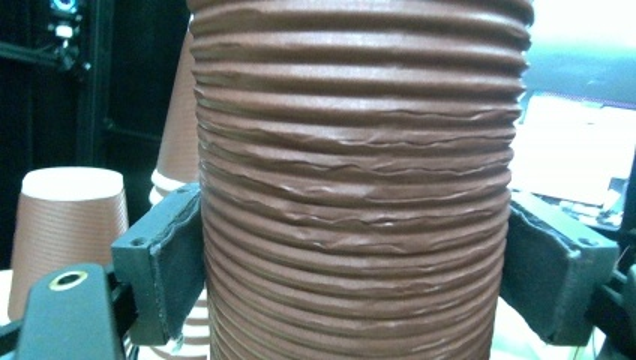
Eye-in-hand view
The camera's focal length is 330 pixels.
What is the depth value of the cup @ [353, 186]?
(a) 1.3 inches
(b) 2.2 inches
(b)
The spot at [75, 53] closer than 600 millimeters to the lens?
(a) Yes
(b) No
(b)
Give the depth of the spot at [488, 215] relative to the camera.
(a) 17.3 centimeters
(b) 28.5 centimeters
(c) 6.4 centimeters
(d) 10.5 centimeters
(c)
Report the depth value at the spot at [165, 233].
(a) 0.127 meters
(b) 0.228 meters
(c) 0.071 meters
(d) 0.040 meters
(c)
